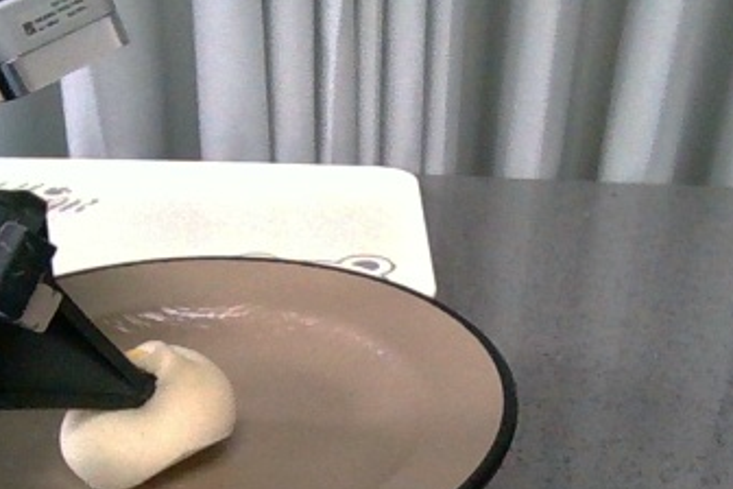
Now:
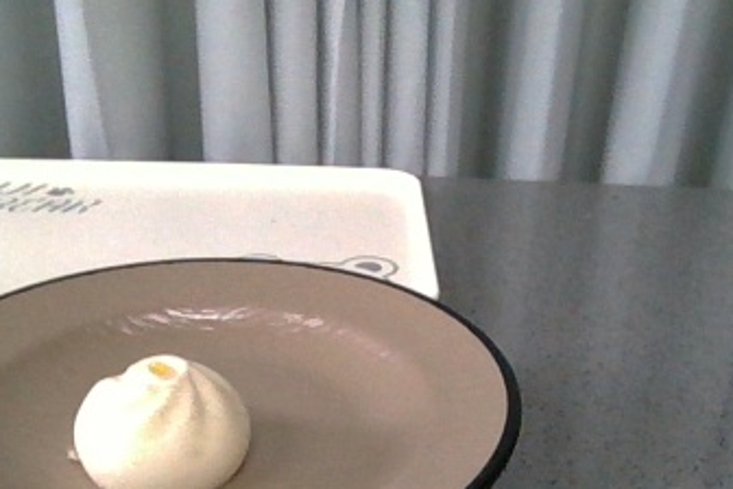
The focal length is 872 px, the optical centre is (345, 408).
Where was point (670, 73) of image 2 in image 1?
[668, 70]
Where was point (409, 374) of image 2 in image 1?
[405, 372]
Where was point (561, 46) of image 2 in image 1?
[559, 44]
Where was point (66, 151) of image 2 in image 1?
[64, 150]
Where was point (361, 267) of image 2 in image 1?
[358, 265]
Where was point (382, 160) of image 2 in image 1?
[380, 158]
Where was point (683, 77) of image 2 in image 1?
[681, 74]
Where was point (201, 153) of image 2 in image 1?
[199, 152]
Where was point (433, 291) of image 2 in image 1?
[429, 289]
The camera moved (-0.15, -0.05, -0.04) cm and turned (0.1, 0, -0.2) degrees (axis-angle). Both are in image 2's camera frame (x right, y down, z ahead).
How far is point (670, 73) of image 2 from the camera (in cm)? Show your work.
Match in image 1: (668, 70)
Lens distortion: small
Corrected for the turn = (668, 70) rotated by (-0.1, 0, 0.2) degrees = (669, 73)
Parallax in x = 669 - 670 = -1 px, too small to triangulate
Depth ≈ 66.8 cm
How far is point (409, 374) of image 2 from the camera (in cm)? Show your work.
Match in image 1: (405, 372)
Lens distortion: small
Corrected for the turn = (405, 372) rotated by (-0.1, 0, 0.2) degrees = (405, 374)
Parallax in x = 405 - 409 = -4 px, too small to triangulate
Depth ≈ 34.1 cm
